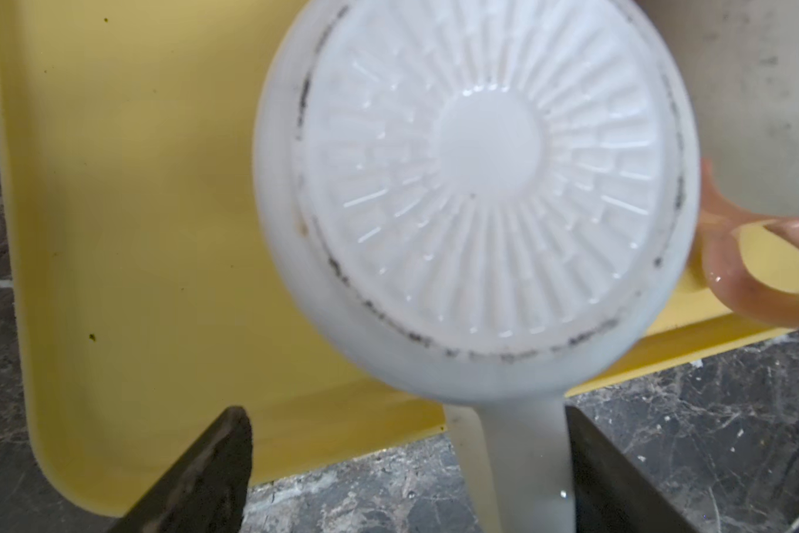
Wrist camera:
Looking at this photo's reflection in a mirror, which side of the picture is the yellow tray seen at <114, 160> on, left or right?
Answer: right
To set a cup down right next to the yellow tray seen at <114, 160>, which side of the image should it go on, right or left?
Answer: left
